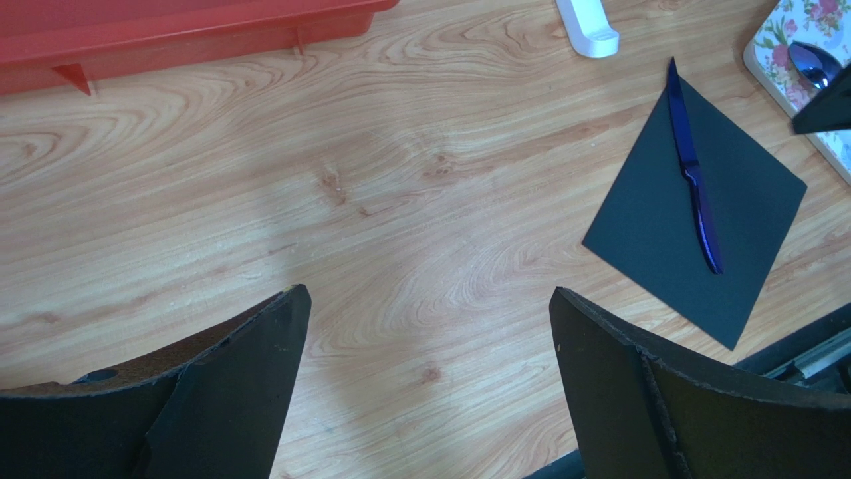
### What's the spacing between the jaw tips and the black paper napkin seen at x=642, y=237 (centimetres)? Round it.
roughly 32 cm

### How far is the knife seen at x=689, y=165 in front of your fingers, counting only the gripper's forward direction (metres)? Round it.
Approx. 0.24 m.

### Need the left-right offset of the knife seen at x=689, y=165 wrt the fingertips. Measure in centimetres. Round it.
25 cm to the right or so.

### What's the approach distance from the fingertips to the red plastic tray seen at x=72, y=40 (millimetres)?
The red plastic tray seen at x=72, y=40 is 149 mm ahead.

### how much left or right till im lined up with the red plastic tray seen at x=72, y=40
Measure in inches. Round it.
For the red plastic tray seen at x=72, y=40: 8 in to the left.

